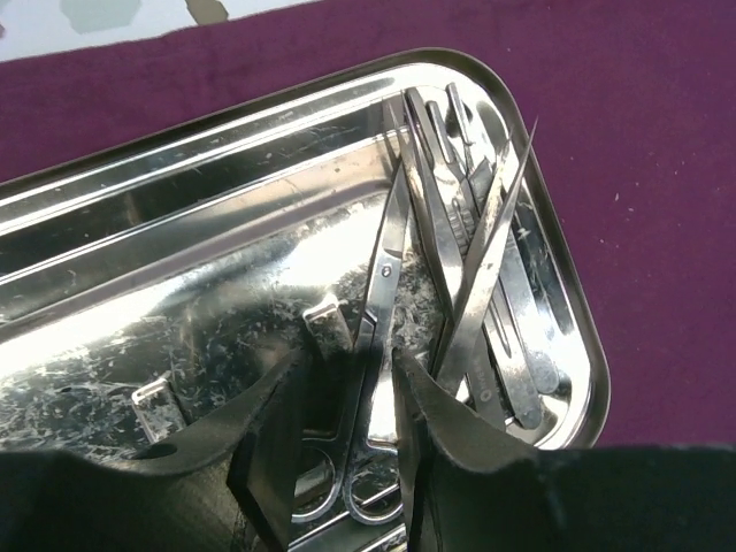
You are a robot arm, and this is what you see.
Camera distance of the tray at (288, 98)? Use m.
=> About 0.152 metres
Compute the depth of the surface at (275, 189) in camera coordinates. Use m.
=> About 0.151 metres
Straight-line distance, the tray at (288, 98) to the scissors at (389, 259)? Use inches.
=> About 2.6 inches
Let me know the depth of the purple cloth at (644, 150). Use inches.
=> About 7.4 inches
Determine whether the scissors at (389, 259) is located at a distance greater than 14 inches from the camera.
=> No
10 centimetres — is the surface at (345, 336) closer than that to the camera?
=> No
